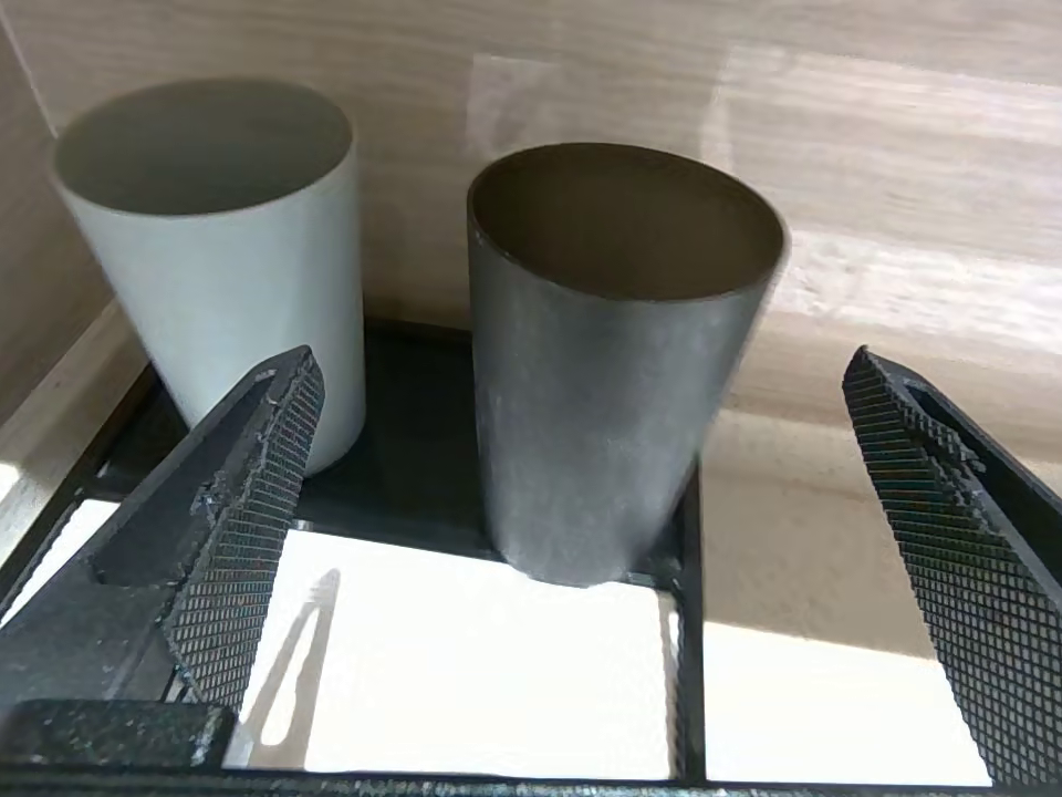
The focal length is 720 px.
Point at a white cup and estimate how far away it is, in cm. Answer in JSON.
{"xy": [217, 256], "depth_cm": 17.5}
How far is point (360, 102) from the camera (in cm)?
26.7
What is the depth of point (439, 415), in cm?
27.2
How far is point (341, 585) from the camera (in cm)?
22.3
